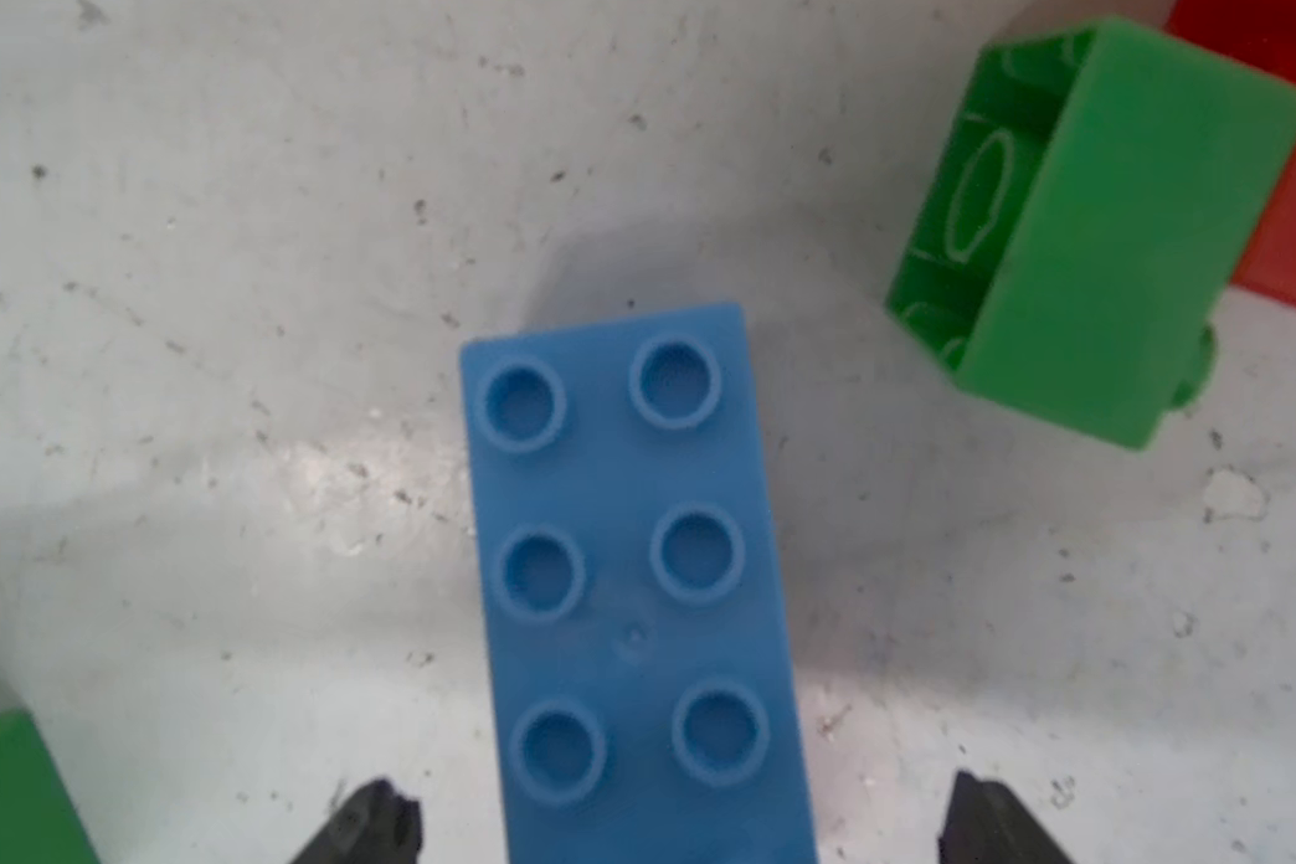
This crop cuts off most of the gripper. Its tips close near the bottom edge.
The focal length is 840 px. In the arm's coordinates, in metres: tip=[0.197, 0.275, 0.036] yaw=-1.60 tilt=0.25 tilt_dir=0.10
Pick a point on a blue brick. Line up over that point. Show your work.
Blue brick: pixel (646, 710)
Where the gripper would land: (689, 828)
Gap right in the picture ≈ -0.004 m
Gap up in the picture ≈ 0.020 m
Picture right, in the arm's axes = (cos(yaw), sin(yaw)) = (cos(-1.60), sin(-1.60)) = (-0.029, -1.000)
Picture up, in the arm's axes = (-sin(yaw), cos(yaw)) = (1.000, -0.029)
Move = gap right × picture right + gap up × picture up = -0.004 × (-0.029, -1.000) + 0.020 × (1.000, -0.029) = (0.020, 0.003) m
Goal = tip + move = (0.197, 0.275) + (0.020, 0.003) = (0.217, 0.278) m
Length of the move = √(0.020² + 0.003²) = 0.02022 m
Lined up before moving (within 0.02 m)? 0.02022 ≥ 0.02, so no
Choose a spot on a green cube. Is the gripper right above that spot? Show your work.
Green cube: pixel (1117, 142)
Where the gripper would land: (689, 828)
Gap right in the picture ≈ 0.036 m
Gap up in the picture ≈ 0.071 m
Picture right, in the arm's axes = (cos(yaw), sin(yaw)) = (cos(-1.60), sin(-1.60)) = (-0.029, -1.000)
Picture up, in the arm's axes = (-sin(yaw), cos(yaw)) = (1.000, -0.029)
Move = gap right × picture right + gap up × picture up = 0.036 × (-0.029, -1.000) + 0.071 × (1.000, -0.029) = (0.070, -0.038) m
Goal = tip + move = (0.197, 0.275) + (0.070, -0.038) = (0.267, 0.237) m
Length of the move = √(0.070² + (-0.038)²) = 0.080 m
Lined up (within 0.02 m)? 0.080 ≥ 0.02, so no
